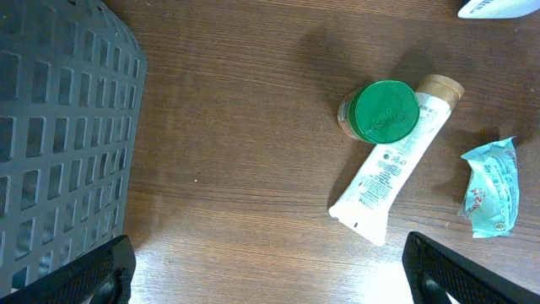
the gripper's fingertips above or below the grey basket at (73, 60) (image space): below
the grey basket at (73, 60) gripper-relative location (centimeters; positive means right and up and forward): [-14.7, +4.5, +14.1]
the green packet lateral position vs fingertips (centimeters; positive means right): +26.3
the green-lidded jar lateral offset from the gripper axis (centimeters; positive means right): +11.0
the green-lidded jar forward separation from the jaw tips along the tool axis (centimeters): 19.7
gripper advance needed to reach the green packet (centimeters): 19.6
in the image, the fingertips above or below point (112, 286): above
